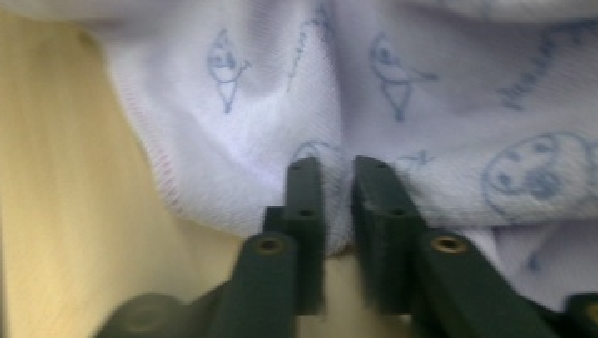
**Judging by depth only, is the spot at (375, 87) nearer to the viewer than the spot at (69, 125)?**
yes

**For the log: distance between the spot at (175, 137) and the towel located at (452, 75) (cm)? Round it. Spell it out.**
nine centimetres

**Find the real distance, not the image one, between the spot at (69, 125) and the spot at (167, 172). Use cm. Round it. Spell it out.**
seven centimetres

